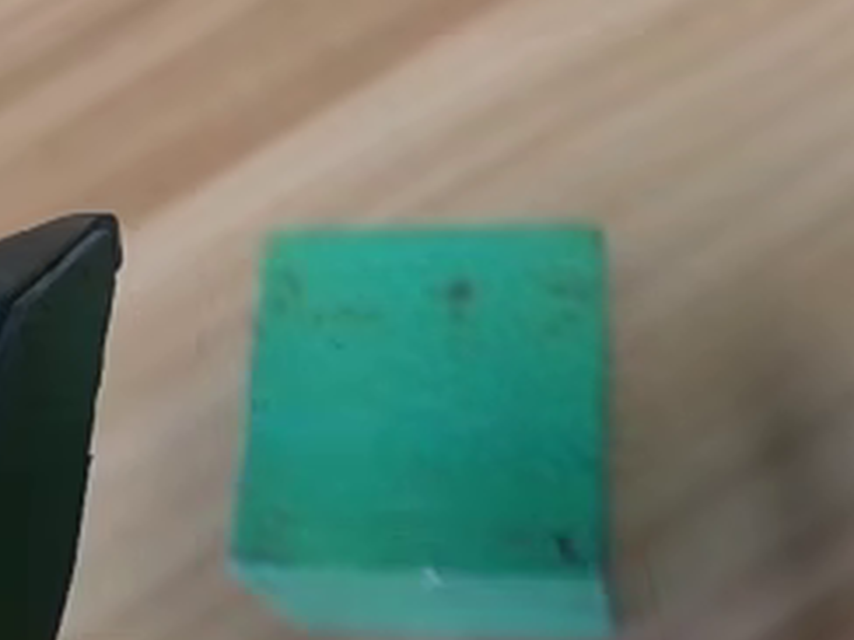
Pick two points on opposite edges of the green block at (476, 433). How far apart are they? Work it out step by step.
Physical size ≈ 3.9 cm
Opposite edges: (243, 433), (610, 433)
Size in the image = 610 - 243 = 367 px
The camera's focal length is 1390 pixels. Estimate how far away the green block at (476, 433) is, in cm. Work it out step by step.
Depth = focal length * physical size / size in the image = 1390 * 3.9 / 367 = 14.8 cm
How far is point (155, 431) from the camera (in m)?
0.195
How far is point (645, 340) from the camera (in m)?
0.190
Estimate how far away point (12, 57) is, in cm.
23.2
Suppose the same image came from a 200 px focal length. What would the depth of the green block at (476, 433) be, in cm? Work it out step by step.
Depth = focal length * physical size / size in the image = 200 * 3.9 / 367 = 2.1 cm
